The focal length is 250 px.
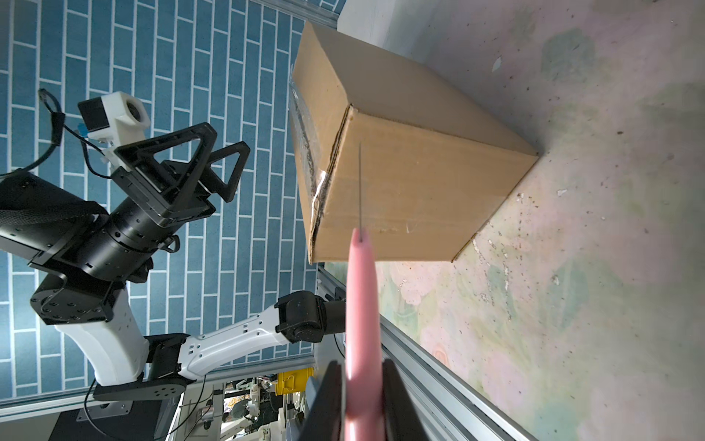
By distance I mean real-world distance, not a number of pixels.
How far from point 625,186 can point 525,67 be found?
12.5cm

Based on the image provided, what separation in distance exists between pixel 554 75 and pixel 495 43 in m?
0.079

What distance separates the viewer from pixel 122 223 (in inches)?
9.82

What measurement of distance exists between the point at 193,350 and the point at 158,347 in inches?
2.63

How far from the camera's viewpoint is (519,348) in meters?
0.214

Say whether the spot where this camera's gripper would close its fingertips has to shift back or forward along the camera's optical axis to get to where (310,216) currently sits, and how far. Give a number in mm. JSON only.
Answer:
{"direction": "forward", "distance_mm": 107}

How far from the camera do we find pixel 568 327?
18.1 cm

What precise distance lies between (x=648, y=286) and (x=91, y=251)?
453 millimetres

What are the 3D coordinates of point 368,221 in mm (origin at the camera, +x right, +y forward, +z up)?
(8, 197, 7)

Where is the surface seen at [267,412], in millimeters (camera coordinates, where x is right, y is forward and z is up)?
(-435, 1191, -814)

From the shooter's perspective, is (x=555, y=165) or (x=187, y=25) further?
(x=187, y=25)

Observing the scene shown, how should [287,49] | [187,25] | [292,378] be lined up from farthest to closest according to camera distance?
1. [292,378]
2. [287,49]
3. [187,25]

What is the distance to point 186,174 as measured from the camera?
22.1cm

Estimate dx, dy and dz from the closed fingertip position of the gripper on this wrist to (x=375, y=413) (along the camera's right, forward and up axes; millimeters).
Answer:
(6, -26, 3)

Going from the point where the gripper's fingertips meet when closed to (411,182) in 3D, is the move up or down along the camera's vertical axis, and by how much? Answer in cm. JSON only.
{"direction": "up", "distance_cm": 8.3}

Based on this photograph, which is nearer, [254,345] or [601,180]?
[601,180]

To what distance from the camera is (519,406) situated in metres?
0.212

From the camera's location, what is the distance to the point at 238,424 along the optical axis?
113.4 cm

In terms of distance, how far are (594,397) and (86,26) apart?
1034mm

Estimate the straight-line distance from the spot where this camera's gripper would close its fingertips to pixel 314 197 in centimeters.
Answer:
11.9

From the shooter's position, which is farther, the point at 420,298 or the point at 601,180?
the point at 420,298

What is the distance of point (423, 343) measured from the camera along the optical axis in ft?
1.080

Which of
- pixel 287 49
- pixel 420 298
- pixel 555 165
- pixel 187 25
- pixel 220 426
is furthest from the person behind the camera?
pixel 220 426

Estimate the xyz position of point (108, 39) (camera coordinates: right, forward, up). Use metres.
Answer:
(-0.590, 0.587, 0.424)

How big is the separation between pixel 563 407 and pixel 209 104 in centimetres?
87.2

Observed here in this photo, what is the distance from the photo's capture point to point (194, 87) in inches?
26.15

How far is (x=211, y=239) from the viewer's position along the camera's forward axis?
703 millimetres
